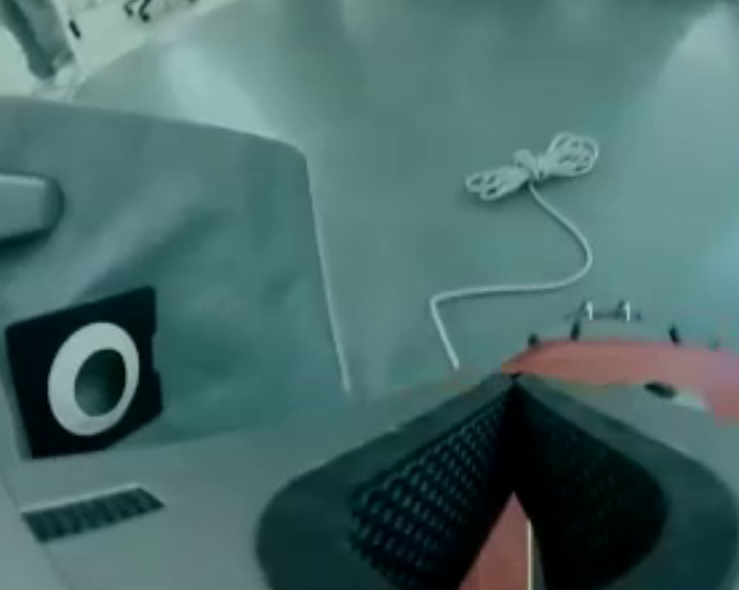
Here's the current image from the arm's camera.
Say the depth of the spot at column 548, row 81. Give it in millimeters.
Approx. 871 millimeters.
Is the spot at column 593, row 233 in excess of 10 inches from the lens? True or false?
True.
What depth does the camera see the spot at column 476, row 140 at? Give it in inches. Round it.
Approx. 32 inches.
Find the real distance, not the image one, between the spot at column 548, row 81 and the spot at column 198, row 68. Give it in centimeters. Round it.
Approx. 113 centimeters.
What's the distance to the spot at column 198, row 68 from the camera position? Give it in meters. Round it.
Approx. 1.24 meters.
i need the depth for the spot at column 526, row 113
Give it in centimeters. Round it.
Approx. 83 centimeters.
